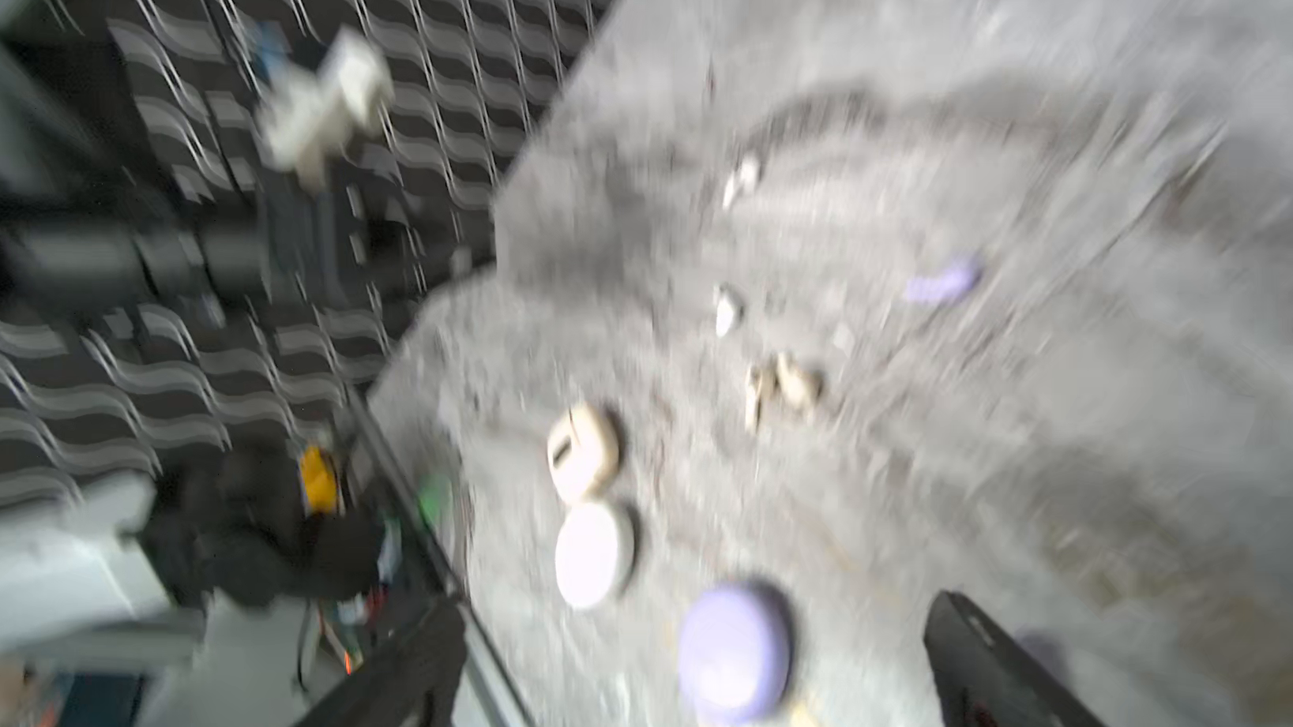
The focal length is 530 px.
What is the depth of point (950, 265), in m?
0.25
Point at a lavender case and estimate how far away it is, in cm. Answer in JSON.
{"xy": [732, 656], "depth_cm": 21.9}
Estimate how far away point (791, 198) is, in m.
0.34
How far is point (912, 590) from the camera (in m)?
0.20
